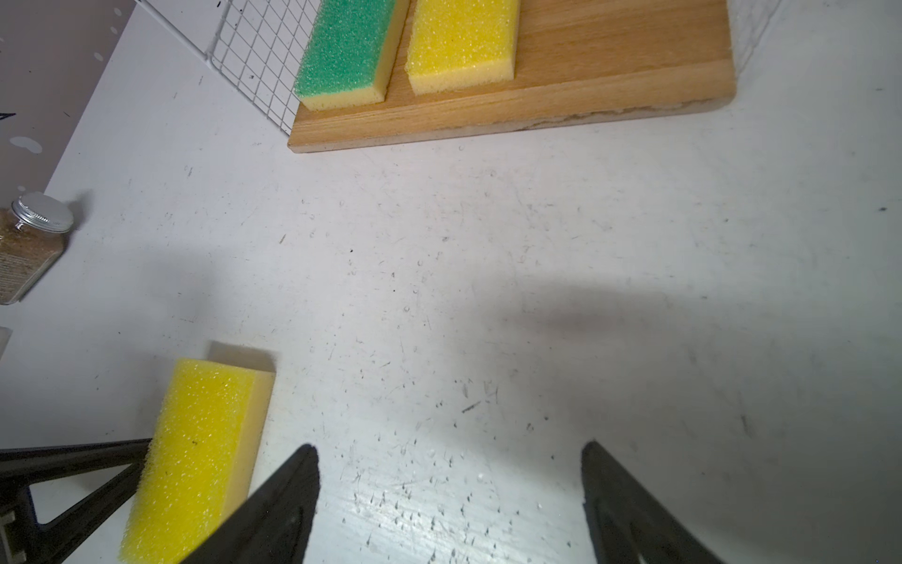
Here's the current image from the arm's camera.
Q1. Sliding the yellow sponge at <202, 457> toward the green sponge at <352, 48>? Push it left or right, as the camera sees it?
A1. Right

Q2. A horizontal scan of the image sees the yellow sponge at <202, 457> before the green sponge at <352, 48>. At which edge, right or left, does the scan finish?
A2. Right

Q3. Cutting away the image from the bottom up, is the green sponge at <352, 48> gone before the yellow sponge at <202, 457>?
A3. No

